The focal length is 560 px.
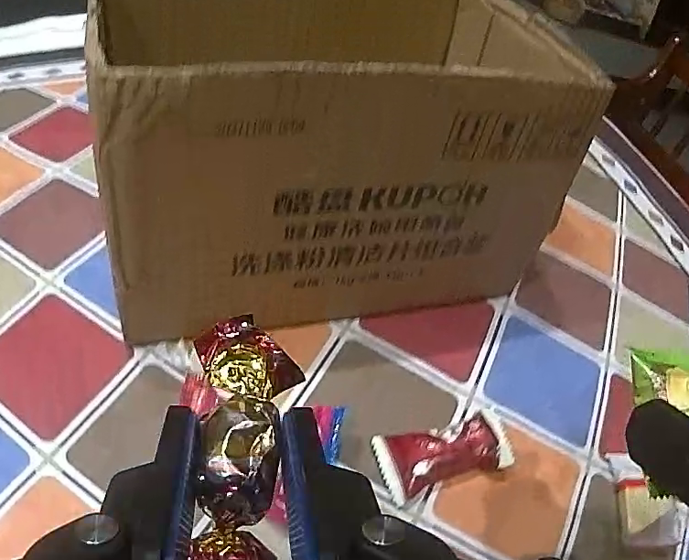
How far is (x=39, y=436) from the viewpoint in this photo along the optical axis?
222 millimetres

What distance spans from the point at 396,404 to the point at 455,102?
0.480ft

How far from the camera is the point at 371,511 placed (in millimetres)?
88

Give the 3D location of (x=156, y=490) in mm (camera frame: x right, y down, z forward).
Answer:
(-30, 36, 86)

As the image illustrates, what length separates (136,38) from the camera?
28.2 centimetres

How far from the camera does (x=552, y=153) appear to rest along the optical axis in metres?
0.252

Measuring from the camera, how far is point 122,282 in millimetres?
229

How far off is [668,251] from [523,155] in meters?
0.268

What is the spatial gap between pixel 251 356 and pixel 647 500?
241mm

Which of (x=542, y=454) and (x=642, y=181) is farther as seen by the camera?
(x=642, y=181)

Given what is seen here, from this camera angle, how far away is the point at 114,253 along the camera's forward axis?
21.7cm

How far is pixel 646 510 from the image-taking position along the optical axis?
24.5 cm

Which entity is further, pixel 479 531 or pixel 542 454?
pixel 542 454

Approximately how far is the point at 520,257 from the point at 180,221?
0.630 ft

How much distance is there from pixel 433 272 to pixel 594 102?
0.120 metres

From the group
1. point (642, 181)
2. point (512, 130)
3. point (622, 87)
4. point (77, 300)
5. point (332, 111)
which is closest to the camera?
point (332, 111)

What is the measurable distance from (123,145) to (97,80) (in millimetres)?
26

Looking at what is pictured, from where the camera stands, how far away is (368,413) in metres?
0.269

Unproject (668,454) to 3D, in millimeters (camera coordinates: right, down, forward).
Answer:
(86, 43, 123)

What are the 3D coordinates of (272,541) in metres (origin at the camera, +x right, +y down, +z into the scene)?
(-0.027, 0.108, 0.215)

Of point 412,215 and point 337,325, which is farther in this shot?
point 337,325

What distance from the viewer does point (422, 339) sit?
307mm

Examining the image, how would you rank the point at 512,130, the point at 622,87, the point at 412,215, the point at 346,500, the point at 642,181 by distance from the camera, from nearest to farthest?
the point at 346,500
the point at 512,130
the point at 412,215
the point at 642,181
the point at 622,87
